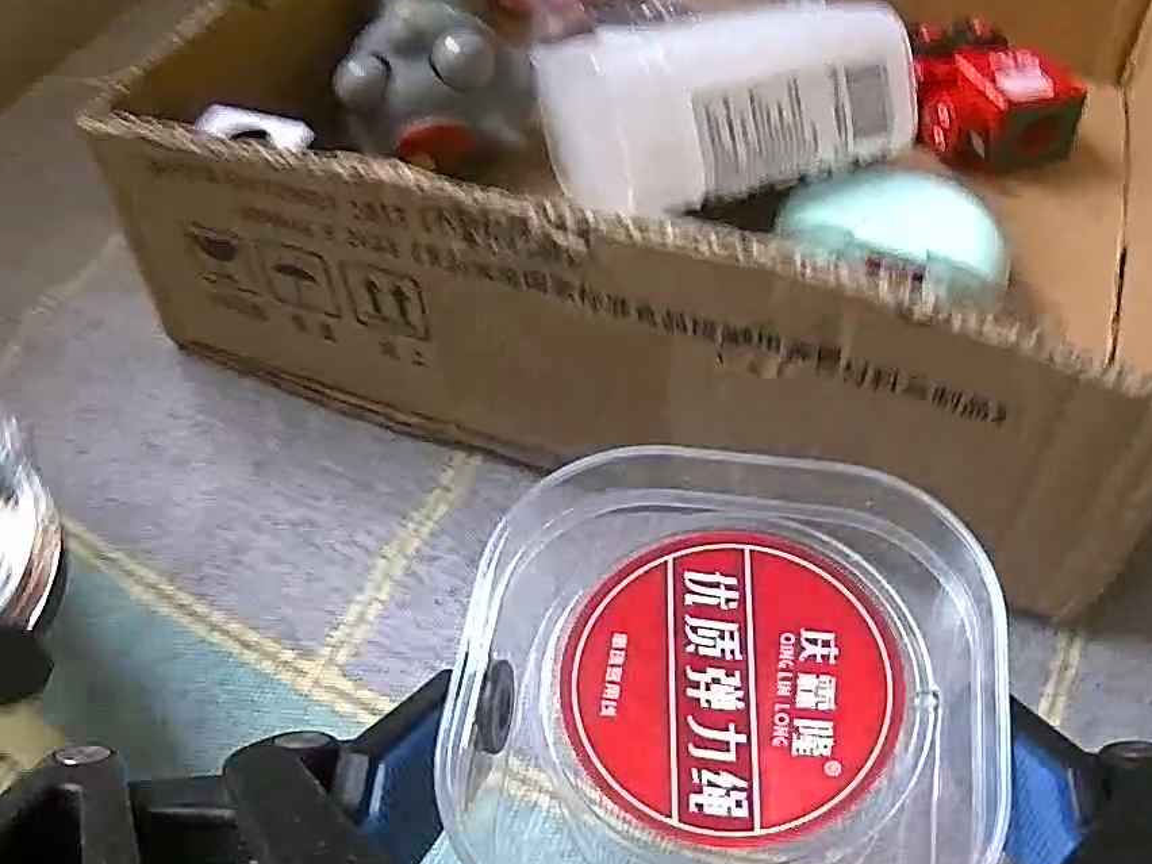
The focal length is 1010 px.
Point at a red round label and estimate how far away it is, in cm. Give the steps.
Pixel: (730, 679)
Edge pixels: (561, 688), (906, 688)
Span in the image = 906 - 561 = 345 px
Actual span ≈ 3.9 cm
Depth = focal length * actual span / span in the image = 1010 * 3.9 / 345 = 11.4 cm
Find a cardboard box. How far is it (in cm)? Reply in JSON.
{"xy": [528, 325], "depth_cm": 19.8}
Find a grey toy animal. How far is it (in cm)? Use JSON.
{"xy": [430, 87], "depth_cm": 25.1}
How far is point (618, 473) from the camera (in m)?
0.13
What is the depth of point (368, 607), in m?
0.21
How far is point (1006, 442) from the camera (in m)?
0.18
